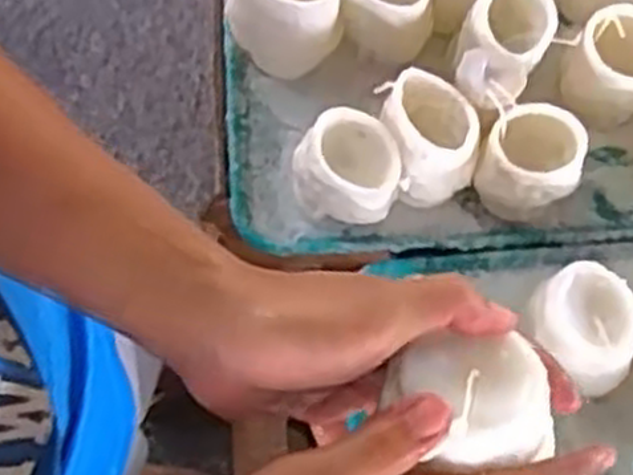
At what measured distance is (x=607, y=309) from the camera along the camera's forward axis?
64.1cm

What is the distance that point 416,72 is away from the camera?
2.266 feet

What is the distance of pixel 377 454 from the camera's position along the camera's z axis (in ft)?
1.236

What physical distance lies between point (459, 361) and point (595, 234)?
1.278 ft

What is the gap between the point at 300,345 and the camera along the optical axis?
1.266ft

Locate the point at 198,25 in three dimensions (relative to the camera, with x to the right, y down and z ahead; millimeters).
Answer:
(-181, -329, 1547)

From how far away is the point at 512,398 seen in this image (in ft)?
1.273

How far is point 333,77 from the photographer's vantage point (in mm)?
786

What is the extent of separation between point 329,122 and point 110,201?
30.2 cm

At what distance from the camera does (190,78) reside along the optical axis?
152.9 cm

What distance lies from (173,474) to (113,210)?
1007 millimetres

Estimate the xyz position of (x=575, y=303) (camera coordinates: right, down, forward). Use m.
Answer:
(0.169, 0.043, 0.642)

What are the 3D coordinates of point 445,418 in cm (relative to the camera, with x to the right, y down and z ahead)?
(4.9, 6.9, 38.0)

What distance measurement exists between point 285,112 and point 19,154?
399 mm

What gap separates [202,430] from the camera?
1.431 m

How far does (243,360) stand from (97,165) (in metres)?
0.101

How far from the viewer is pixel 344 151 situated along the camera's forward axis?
710 mm
